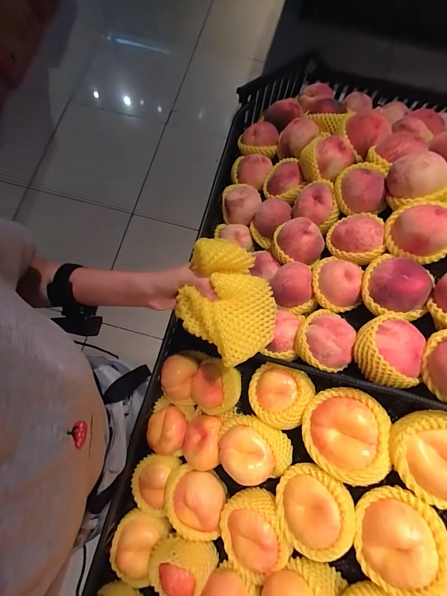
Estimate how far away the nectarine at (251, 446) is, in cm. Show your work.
Edge pixels: (218, 450), (292, 450)
Real span ≈ 11.7 cm
Apparent span = 292 − 218 = 74 px
Focal length ≈ 290 px
Distance from the camera = focal length × real span ÷ apparent span = 290 × 11.7 ÷ 74 = 45.9 cm
